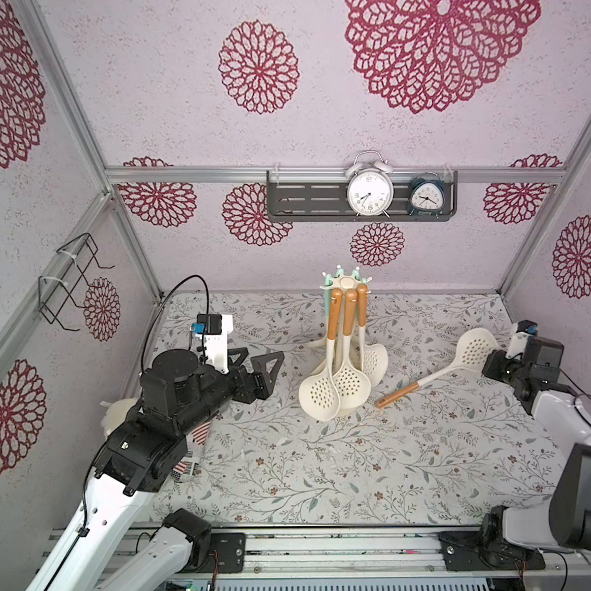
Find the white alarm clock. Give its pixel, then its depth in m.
(371, 189), 0.889 m
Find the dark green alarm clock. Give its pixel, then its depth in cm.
(428, 197), 91.3 cm
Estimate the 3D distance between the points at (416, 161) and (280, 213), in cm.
39.0
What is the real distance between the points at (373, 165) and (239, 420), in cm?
72.1
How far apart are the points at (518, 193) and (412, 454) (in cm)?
76.2
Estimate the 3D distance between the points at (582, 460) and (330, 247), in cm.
86.5
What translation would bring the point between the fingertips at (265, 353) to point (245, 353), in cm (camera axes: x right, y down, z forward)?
-3.9, 0.1, 2.0
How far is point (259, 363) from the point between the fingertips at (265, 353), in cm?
9.8
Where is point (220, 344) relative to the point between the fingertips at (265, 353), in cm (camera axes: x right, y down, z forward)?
-5.5, -2.0, -9.3
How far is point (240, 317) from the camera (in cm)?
118.0
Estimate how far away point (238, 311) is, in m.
1.188
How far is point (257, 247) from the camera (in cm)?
114.3
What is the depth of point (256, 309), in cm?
119.6
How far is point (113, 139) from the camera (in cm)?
89.1
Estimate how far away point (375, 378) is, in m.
0.933
